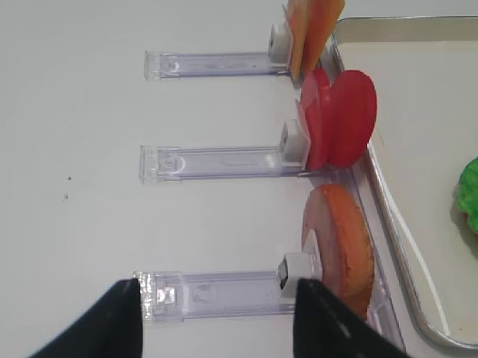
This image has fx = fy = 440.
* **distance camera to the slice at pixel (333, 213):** 25.8 centimeters.
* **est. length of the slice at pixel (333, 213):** 7.8 centimeters.
